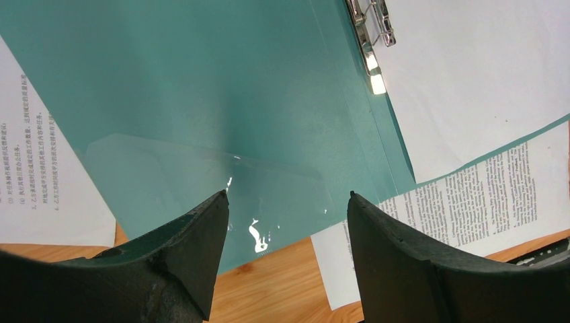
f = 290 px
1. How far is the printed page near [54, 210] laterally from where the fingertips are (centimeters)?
20.6 left
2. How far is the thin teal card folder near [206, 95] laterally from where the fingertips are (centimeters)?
7.1 left
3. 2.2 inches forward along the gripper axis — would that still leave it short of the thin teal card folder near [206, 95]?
yes
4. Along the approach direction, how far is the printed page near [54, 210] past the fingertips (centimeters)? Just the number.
4.6
